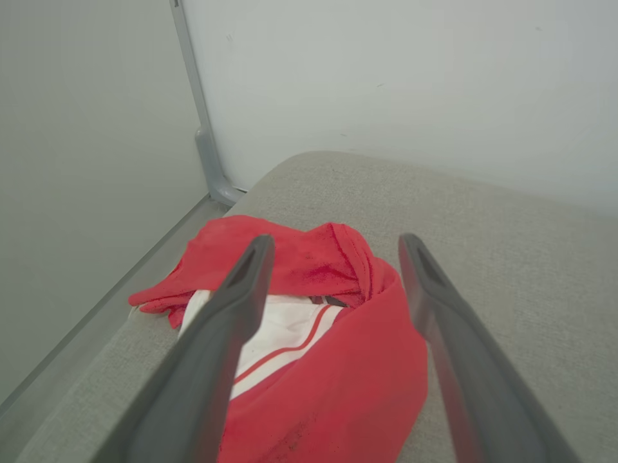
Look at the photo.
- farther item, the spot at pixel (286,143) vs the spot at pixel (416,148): the spot at pixel (286,143)
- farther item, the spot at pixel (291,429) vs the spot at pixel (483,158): the spot at pixel (483,158)
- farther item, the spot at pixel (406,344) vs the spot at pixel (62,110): the spot at pixel (62,110)
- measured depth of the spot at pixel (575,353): 21.7 cm
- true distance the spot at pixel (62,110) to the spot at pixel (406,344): 58.9 cm
